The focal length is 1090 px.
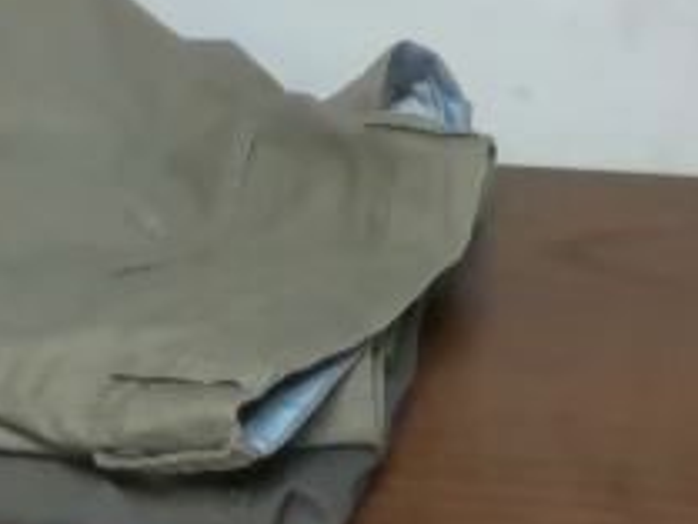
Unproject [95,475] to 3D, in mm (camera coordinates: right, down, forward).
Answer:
(-75, 64, 337)

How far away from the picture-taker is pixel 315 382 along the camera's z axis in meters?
0.32

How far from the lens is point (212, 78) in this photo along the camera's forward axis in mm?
488

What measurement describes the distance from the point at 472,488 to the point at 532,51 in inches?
11.72

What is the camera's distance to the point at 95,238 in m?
0.44

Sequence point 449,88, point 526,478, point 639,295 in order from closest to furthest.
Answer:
point 526,478 < point 449,88 < point 639,295

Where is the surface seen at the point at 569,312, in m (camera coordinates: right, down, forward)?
(0.099, 0.022, 0.479)

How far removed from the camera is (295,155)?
0.45m

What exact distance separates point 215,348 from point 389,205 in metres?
0.11

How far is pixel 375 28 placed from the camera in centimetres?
59.5

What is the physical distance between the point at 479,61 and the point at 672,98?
0.11 m

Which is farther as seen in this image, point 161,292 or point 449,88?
point 449,88

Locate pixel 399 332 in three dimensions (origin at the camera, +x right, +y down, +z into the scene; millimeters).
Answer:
(18, 24, 375)

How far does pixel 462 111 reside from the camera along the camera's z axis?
440 mm

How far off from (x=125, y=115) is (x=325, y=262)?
140 mm

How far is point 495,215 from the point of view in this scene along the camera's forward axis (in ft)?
1.85

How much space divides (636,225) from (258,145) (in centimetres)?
21.1

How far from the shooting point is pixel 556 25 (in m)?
0.58

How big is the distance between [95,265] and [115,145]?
88 mm

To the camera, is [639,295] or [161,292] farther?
[639,295]

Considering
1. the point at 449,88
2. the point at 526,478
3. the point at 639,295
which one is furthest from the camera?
the point at 639,295

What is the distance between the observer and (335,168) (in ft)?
1.42

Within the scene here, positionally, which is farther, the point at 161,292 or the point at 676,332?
the point at 676,332
